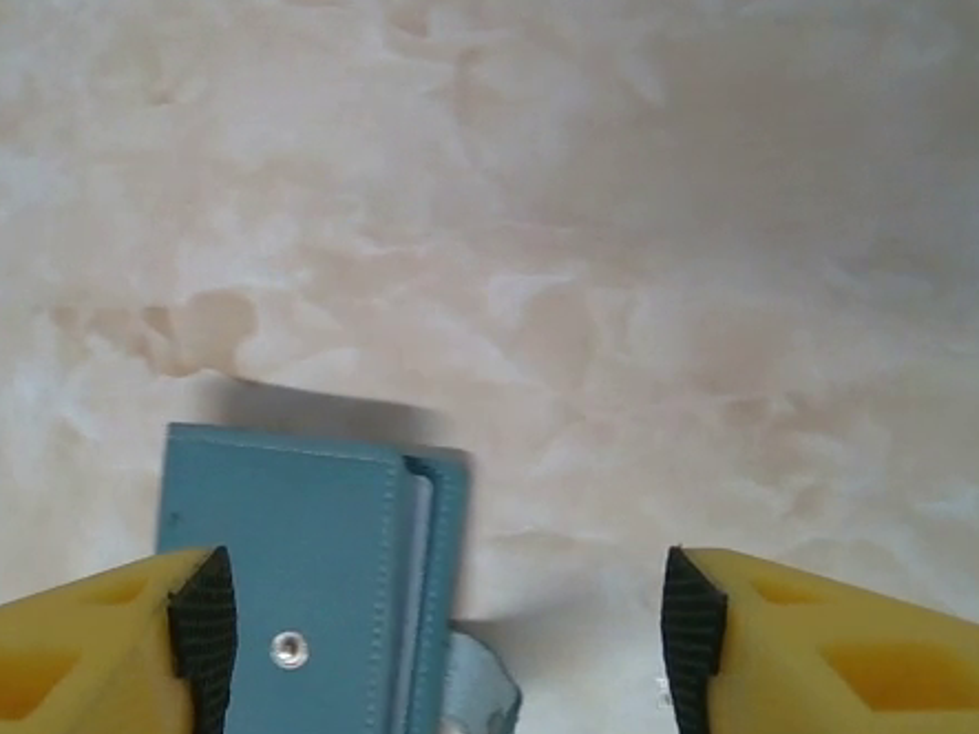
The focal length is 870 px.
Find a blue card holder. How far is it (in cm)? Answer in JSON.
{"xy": [343, 531], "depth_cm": 21.4}
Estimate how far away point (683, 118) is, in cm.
21.8
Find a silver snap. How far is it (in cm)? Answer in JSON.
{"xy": [290, 646], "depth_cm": 21.5}
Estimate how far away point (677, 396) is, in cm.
20.9
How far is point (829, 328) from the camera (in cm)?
20.0
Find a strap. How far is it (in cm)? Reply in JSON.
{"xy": [480, 695], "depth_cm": 21.3}
